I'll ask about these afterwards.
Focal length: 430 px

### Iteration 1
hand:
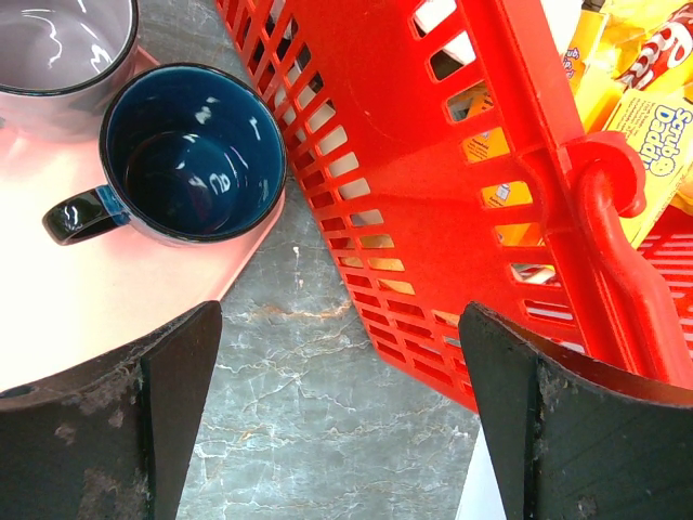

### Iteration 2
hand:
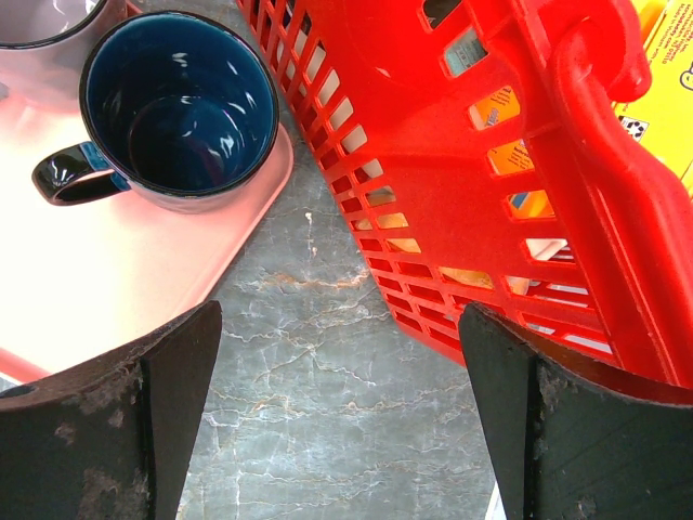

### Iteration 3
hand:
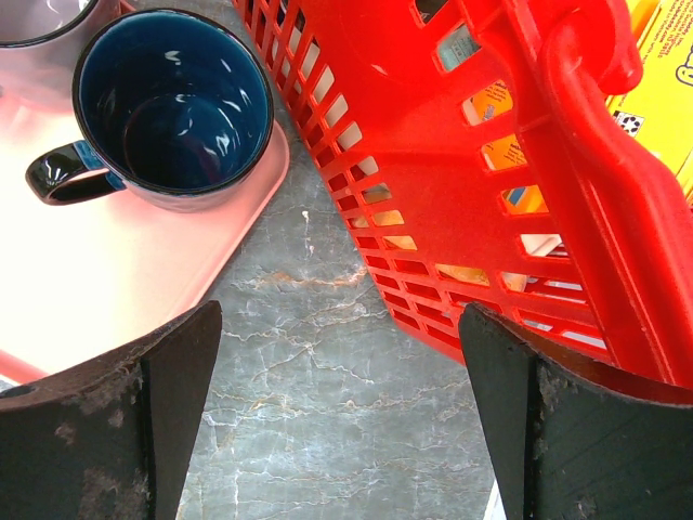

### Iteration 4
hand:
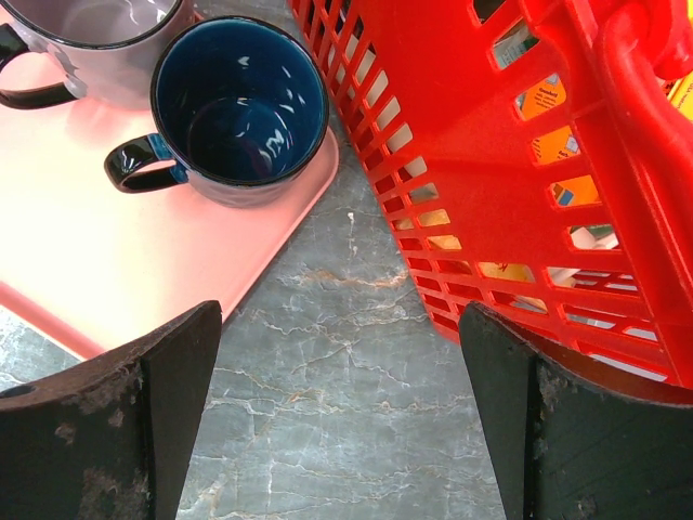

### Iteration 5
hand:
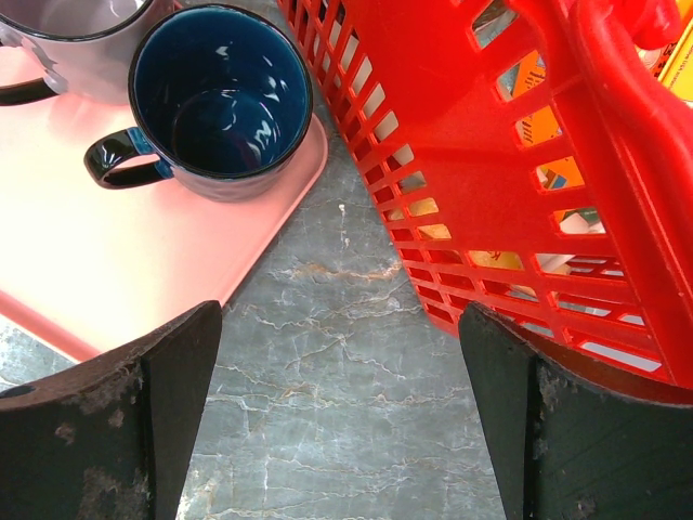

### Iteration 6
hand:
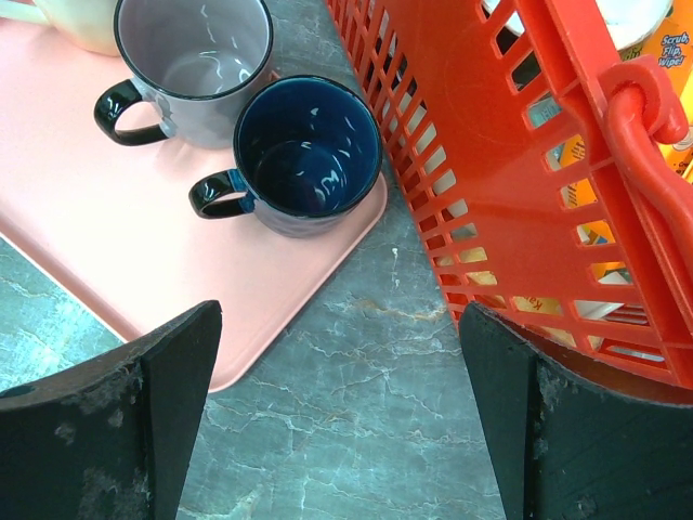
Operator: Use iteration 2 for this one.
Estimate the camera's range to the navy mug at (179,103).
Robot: 11 in
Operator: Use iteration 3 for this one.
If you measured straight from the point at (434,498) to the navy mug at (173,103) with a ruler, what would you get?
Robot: 14 in
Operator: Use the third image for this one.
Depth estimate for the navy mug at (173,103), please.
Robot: 11 in
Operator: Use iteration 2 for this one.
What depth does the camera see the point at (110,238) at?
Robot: 10 in
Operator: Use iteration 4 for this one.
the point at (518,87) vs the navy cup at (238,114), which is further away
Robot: the navy cup at (238,114)
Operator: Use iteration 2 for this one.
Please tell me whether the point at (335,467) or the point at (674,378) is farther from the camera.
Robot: the point at (335,467)
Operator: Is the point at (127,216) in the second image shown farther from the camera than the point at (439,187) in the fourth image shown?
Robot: yes
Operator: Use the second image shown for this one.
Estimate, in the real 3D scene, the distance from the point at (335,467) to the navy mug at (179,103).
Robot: 11 in
